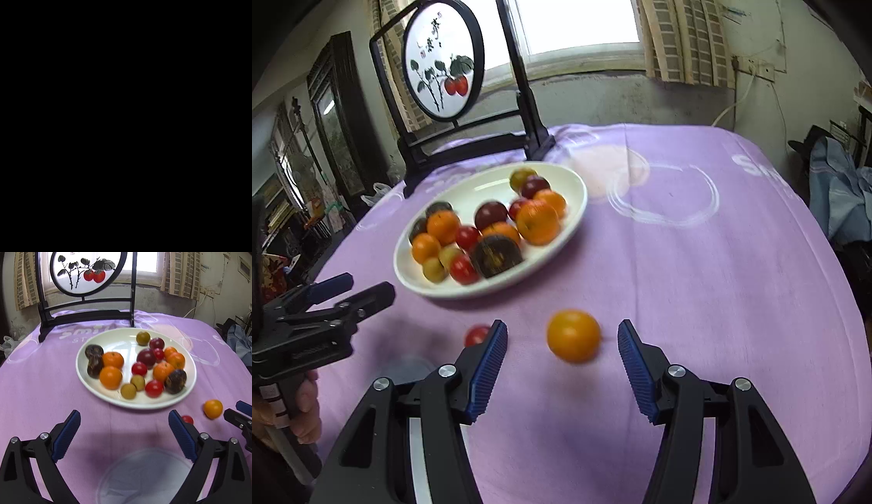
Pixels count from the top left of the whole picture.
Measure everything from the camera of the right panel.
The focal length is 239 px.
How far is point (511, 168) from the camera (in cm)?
35.6
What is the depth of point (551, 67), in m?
0.757
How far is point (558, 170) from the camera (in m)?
0.318
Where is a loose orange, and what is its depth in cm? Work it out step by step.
Location: (573, 335)
Edges: (546, 336), (602, 336)
Span in the image = 602 - 546 = 56 px
Real span ≈ 3.9 cm
Distance from the camera = focal length * real span / span in the image = 239 * 3.9 / 56 = 16.6 cm
